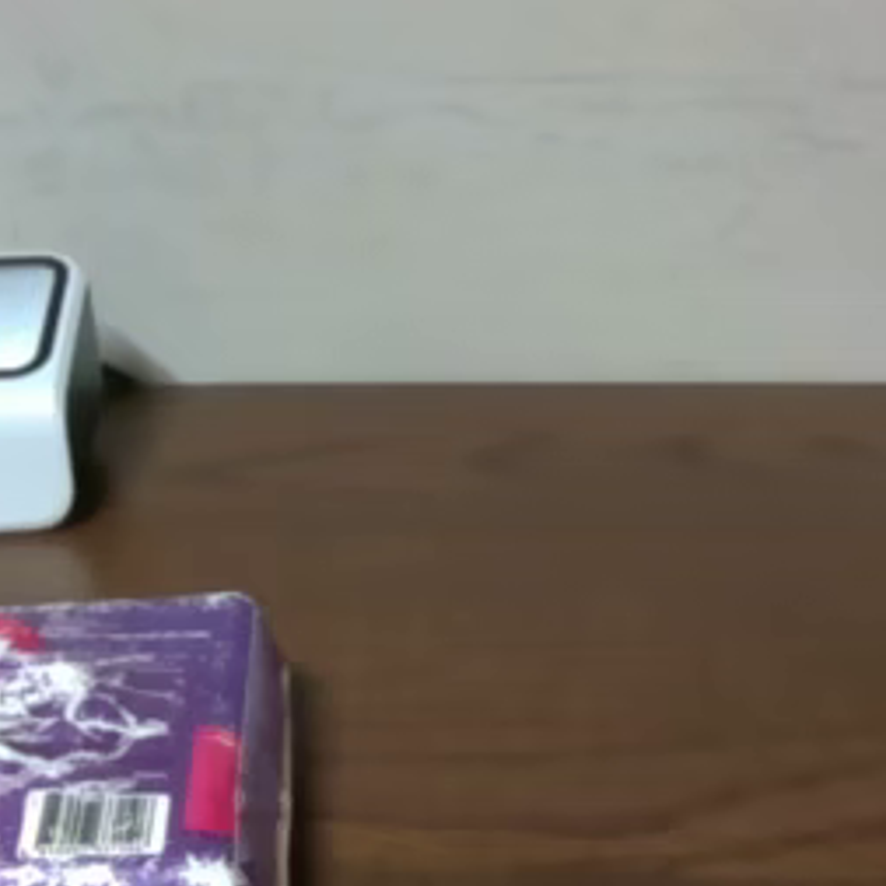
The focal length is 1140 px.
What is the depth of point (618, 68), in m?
0.526
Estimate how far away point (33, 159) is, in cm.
55.9
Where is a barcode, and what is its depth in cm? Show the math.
Position in the image: (82, 824)
Edges: (26, 822), (166, 822)
Apparent span = 166 - 26 = 140 px
Real span ≈ 3.1 cm
Depth = focal length · real span / apparent span = 1140 · 3.1 / 140 = 25.2 cm
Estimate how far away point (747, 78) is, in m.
0.526
